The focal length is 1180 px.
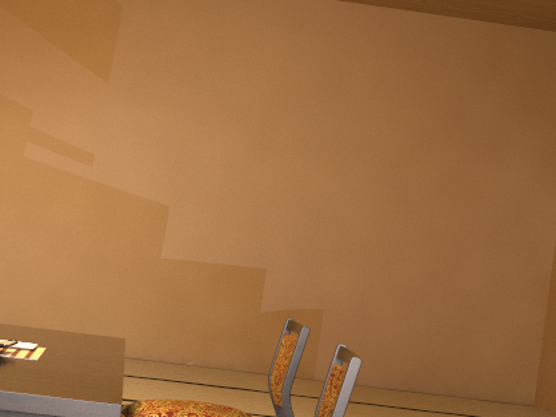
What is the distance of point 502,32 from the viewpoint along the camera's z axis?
8008mm

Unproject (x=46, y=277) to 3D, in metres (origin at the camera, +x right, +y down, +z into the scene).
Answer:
(-1.51, 0.45, 7.60)

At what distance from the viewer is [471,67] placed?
26.2 feet

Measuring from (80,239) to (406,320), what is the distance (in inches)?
87.3

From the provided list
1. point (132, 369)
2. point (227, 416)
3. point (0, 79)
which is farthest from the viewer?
point (0, 79)

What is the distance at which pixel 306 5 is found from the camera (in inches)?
309

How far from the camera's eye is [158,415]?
4417 millimetres

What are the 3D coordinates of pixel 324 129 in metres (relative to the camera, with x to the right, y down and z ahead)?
(0.30, -0.51, 7.84)

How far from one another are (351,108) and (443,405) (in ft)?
6.67

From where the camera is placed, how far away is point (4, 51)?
24.9 feet

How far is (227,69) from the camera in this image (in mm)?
7777

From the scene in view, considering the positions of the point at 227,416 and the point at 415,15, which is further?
the point at 415,15

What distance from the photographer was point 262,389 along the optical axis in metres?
6.87

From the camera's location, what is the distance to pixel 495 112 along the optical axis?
7.99 meters

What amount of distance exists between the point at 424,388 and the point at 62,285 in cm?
250

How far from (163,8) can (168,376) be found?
2.43 metres

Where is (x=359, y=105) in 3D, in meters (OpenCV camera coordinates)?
(0.53, -0.67, 7.88)

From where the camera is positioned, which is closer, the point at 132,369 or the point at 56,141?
the point at 132,369

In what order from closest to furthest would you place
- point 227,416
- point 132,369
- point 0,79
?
point 227,416, point 132,369, point 0,79

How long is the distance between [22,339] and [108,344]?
0.39 m

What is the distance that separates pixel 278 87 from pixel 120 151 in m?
1.11

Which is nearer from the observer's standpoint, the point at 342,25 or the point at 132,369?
the point at 132,369

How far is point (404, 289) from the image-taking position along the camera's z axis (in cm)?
789
